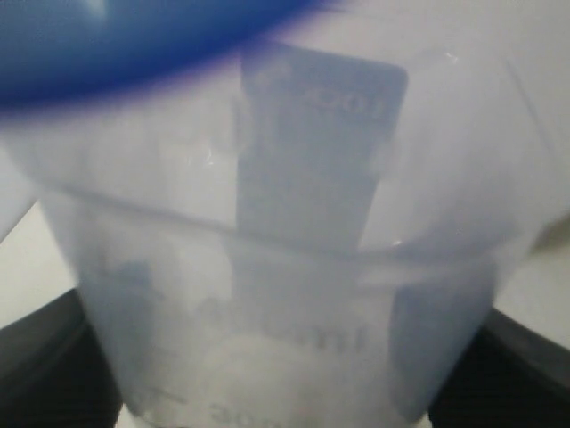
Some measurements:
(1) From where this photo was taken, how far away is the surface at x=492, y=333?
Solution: around 81 mm
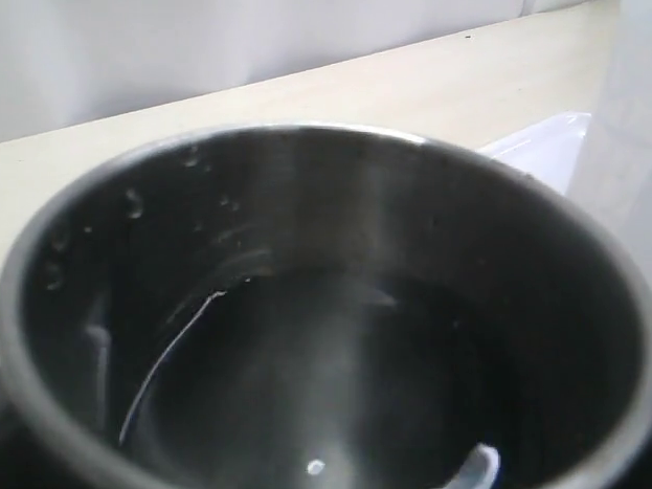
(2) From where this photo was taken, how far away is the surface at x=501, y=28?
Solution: around 680 mm
